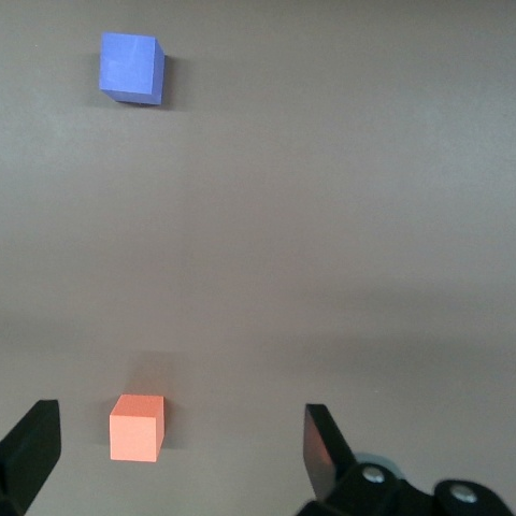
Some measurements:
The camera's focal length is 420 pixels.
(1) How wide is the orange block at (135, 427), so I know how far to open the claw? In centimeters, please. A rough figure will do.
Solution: 7
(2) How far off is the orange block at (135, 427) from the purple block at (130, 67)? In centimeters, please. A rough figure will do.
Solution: 43
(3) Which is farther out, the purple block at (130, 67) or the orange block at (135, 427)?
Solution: orange block
